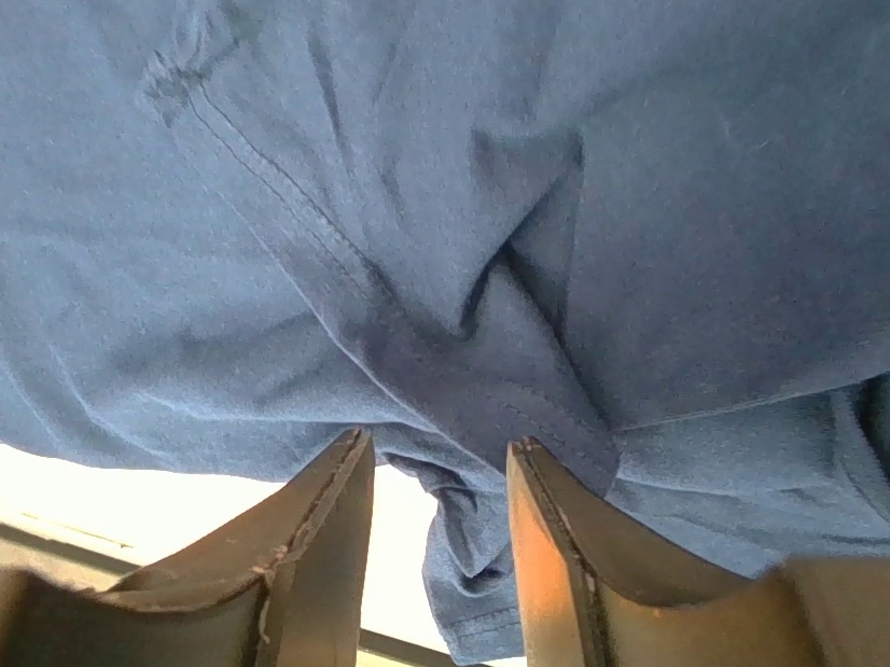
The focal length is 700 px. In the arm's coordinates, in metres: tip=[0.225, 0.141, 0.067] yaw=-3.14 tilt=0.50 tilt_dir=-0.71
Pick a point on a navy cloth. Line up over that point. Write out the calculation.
Navy cloth: pixel (196, 220)
Where the gripper would land: (496, 355)
Offset right in the picture ≈ -0.103 m
Offset up in the picture ≈ 0.018 m
Picture right, in the arm's axes = (cos(yaw), sin(yaw)) = (cos(-3.14), sin(-3.14)) = (-1.000, -0.002)
Picture up, in the arm's axes = (-sin(yaw), cos(yaw)) = (0.002, -1.000)
Move = offset right × picture right + offset up × picture up = -0.103 × (-1.000, -0.002) + 0.018 × (0.002, -1.000) = (0.103, -0.018) m
New position = tip + move = (0.225, 0.141) + (0.103, -0.018) = (0.328, 0.123) m
Distance to move = √(0.103² + (-0.018)²) = 0.105 m
Already lined up (within 0.02 m)? 0.105 ≥ 0.02, so no
